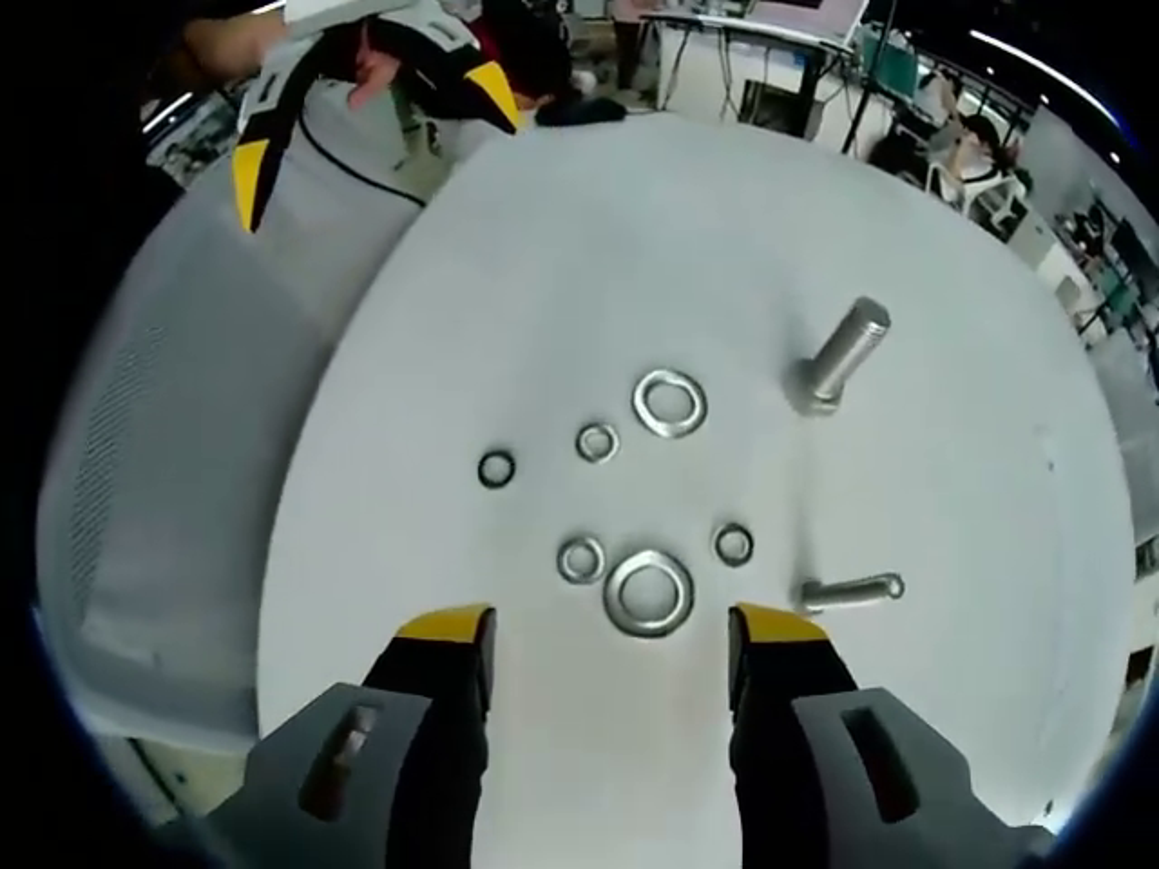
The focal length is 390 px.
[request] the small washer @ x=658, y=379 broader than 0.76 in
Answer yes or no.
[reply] yes
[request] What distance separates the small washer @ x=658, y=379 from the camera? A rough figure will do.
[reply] 7 in
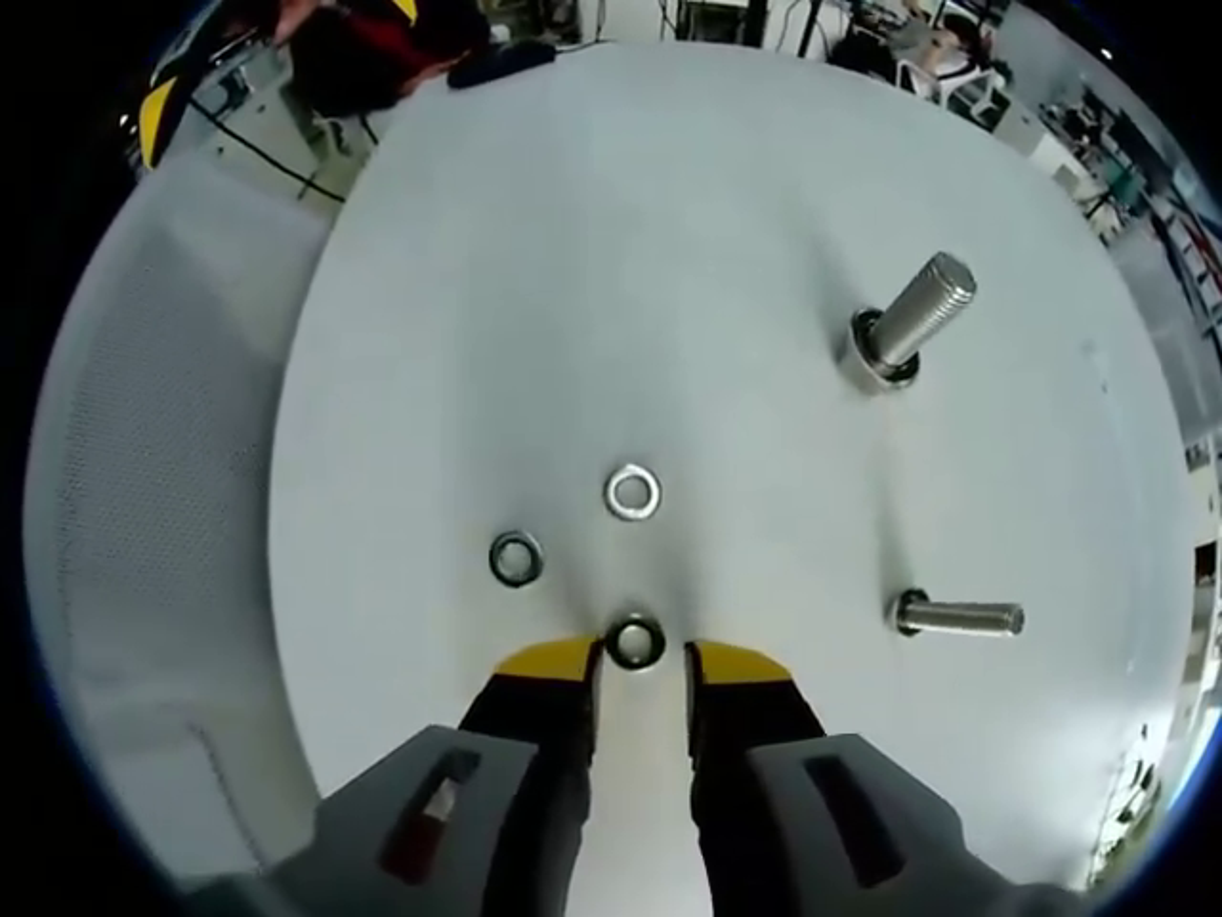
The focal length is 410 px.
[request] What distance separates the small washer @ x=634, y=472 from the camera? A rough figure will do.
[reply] 5 in
